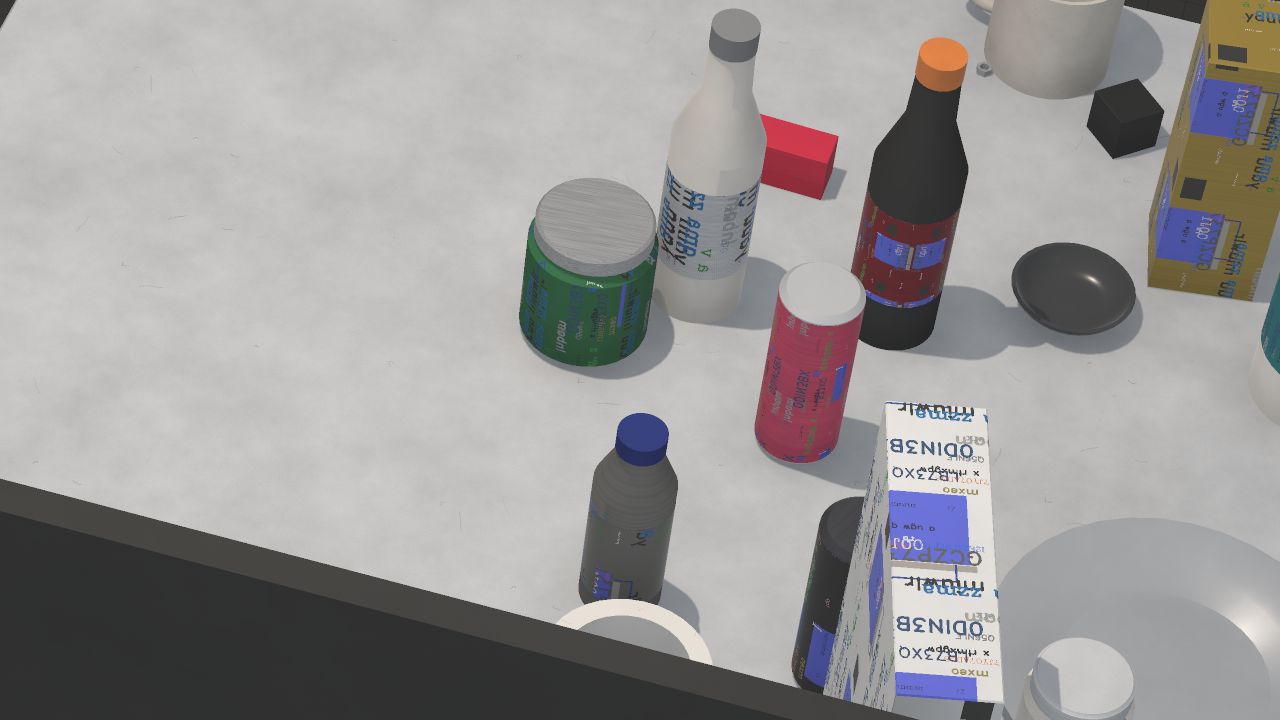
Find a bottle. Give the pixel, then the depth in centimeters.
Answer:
(712, 180), 246.2 centimeters

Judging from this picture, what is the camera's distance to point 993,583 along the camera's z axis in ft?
6.656

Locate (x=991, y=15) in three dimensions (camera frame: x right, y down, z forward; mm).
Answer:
(242, -237, 2740)

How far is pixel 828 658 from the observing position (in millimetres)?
2321

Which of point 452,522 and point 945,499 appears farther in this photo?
point 452,522

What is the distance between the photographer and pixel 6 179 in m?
2.583

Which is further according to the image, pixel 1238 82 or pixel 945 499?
pixel 1238 82

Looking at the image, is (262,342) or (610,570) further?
(262,342)

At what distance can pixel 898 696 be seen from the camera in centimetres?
197.4

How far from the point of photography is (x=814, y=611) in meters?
2.305

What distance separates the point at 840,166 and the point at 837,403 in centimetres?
27.2

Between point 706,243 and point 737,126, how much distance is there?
3.66 inches

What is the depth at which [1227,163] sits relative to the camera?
2.532 metres

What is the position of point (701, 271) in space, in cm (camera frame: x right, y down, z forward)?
(3.9, -5.6, 252.1)

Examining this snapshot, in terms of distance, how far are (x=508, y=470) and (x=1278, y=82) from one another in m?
0.537

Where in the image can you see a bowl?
[1073,288]

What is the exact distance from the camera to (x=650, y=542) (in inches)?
91.76

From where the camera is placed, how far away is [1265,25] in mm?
2501

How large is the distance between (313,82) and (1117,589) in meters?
0.654
